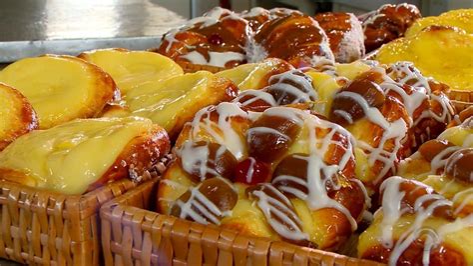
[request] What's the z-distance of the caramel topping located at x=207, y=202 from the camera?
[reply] 61.4 centimetres.
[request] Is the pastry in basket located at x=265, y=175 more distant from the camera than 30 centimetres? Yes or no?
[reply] Yes.
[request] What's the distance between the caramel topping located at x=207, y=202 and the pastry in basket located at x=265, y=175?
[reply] 4.1 centimetres.
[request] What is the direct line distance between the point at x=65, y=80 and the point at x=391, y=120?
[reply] 25.8 centimetres.
